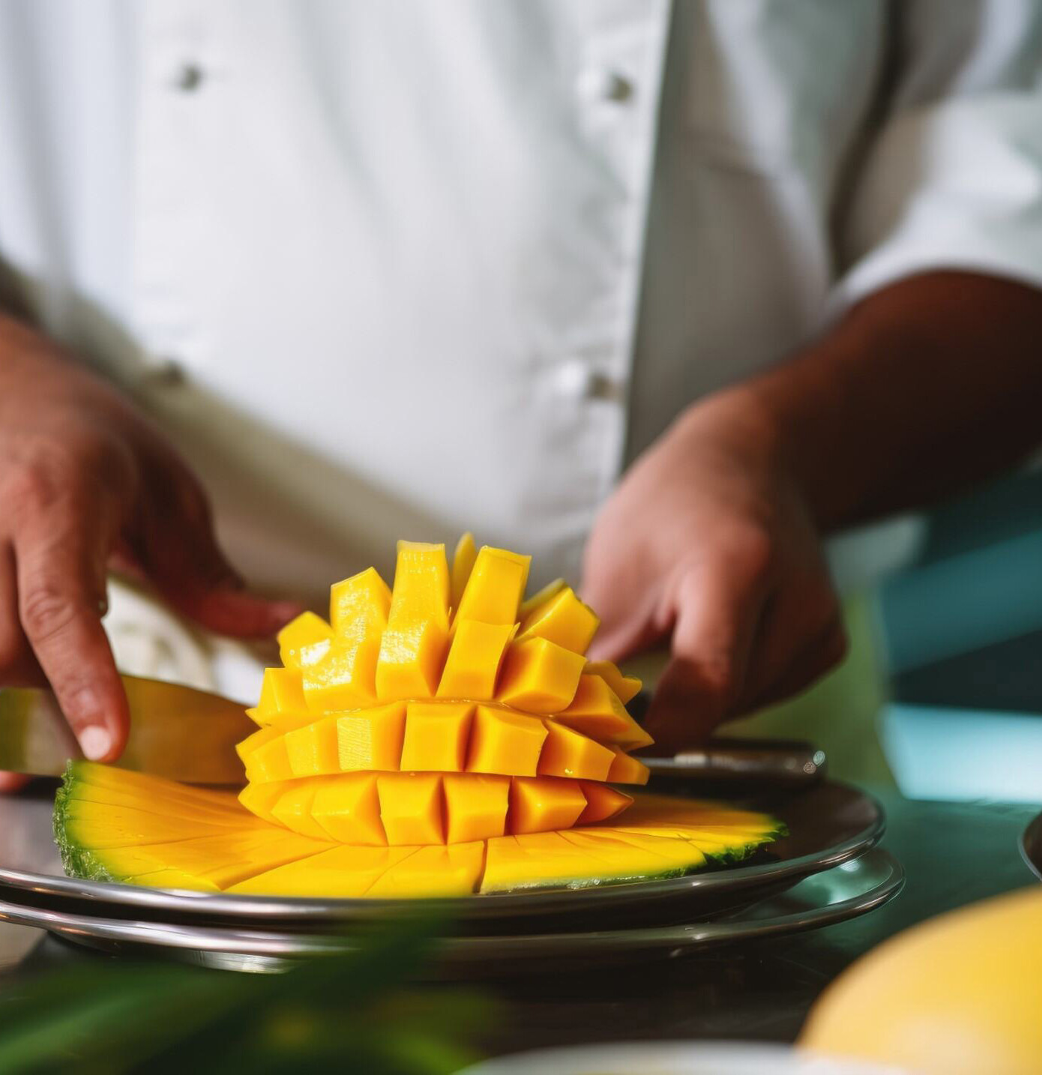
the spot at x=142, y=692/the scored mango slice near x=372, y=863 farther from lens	spot at x=142, y=692
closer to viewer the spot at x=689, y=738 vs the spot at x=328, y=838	spot at x=328, y=838
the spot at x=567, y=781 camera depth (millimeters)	635
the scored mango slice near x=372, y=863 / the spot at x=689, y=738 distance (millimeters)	186
